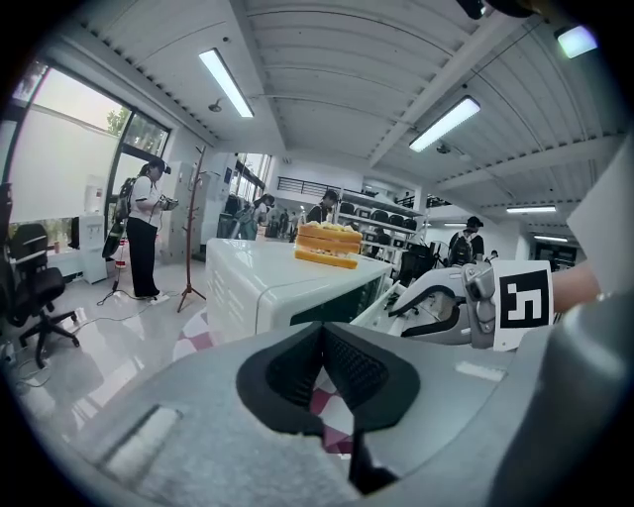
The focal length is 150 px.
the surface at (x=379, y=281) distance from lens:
38 cm
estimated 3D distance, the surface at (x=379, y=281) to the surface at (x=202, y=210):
370 cm
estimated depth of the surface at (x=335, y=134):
240 cm
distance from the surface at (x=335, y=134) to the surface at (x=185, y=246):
363 cm
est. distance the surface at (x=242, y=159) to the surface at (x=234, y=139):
121 cm
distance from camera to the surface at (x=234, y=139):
276 cm
